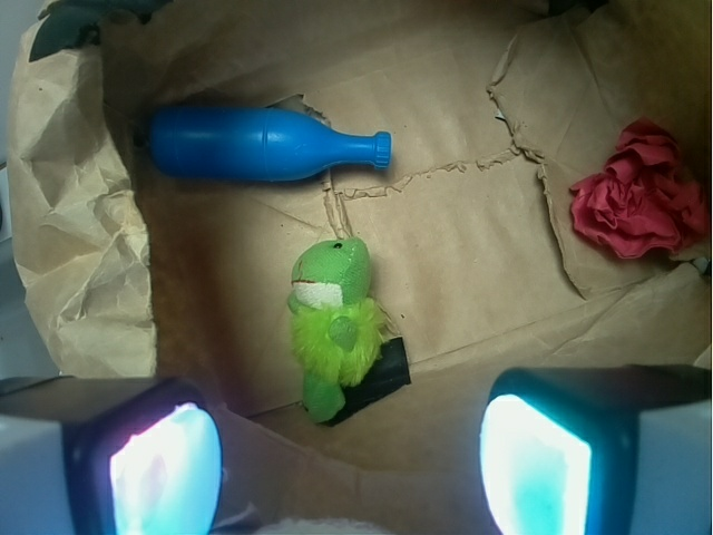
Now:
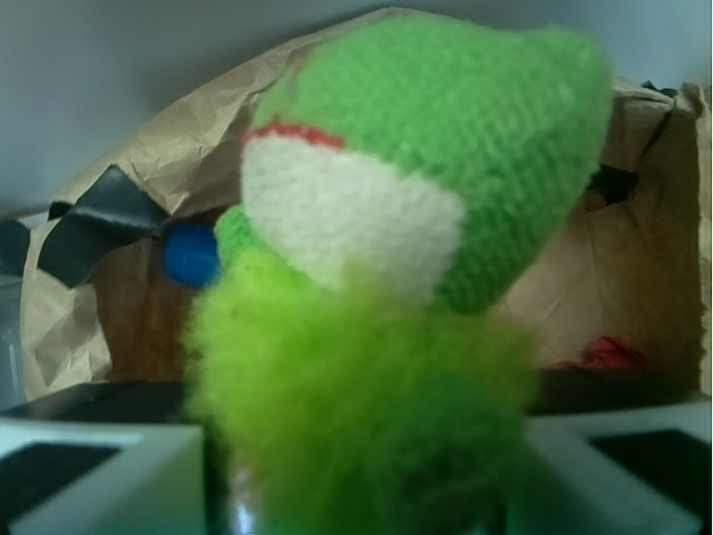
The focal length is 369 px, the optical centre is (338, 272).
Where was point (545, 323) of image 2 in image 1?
[566, 144]
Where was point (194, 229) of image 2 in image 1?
[176, 110]
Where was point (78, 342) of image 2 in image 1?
[83, 158]
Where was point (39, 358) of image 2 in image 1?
[35, 181]
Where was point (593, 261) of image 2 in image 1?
[593, 73]
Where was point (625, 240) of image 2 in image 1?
[619, 39]
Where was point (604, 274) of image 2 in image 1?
[608, 82]
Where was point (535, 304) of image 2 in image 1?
[551, 127]
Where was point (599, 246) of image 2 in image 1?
[596, 56]
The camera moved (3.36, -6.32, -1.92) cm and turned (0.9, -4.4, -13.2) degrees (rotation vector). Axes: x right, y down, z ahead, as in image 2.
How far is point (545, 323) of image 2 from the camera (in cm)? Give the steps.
Same point in image 1: (566, 144)
Lens distortion: too large to triangulate
Depth by eye ≈ 19.9 cm
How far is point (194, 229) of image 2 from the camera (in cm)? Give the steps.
Same point in image 1: (176, 110)
Lens distortion: small
With the camera's turn undone = (176, 110) rotated by (-0.9, 4.4, 13.2) degrees = (248, 93)
Disparity in y = 93 − 229 = -136 px
Pixels from centre = 93 − 272 = -179 px
Depth = (focal length × move down − pixels from centre × move ahead) / disparity = (369 × (-6.32) − (-179) × (-1.92)) / (-136) = (-2332.08 − 343.68) / (-136) = -2675.76 / (-136) = 19.7 cm
